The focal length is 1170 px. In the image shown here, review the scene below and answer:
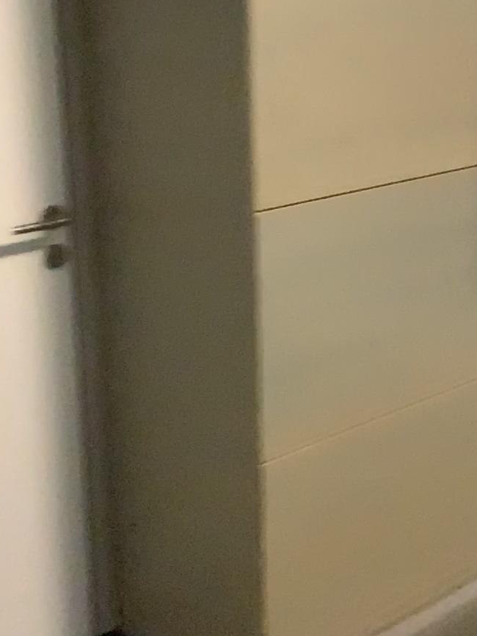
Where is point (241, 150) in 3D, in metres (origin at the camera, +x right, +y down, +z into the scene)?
(0.00, -0.31, 2.18)

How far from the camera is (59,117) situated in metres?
2.40

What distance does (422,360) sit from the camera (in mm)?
2548

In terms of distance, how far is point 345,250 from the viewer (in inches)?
93.0

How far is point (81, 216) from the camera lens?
2450mm

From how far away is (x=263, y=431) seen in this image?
231cm

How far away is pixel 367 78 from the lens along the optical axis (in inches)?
88.8

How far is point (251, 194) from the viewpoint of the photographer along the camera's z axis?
7.20 ft

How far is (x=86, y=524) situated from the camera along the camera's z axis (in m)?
2.70

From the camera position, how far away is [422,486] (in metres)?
2.69
